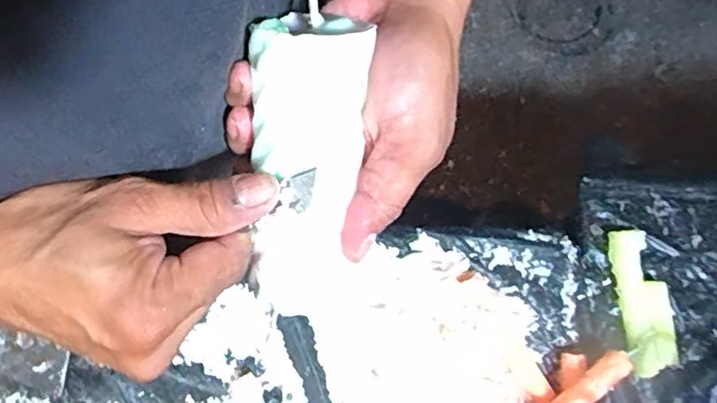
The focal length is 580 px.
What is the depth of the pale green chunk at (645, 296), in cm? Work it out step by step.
Endpoints: (625, 229), (656, 375)
Real size ≈ 13.7 cm
Apparent size = √((656 - 625)² + (375 - 229)²) = 149 px
Depth = focal length · real size / apparent size = 580 · 13.7 / 149 = 53.3 cm
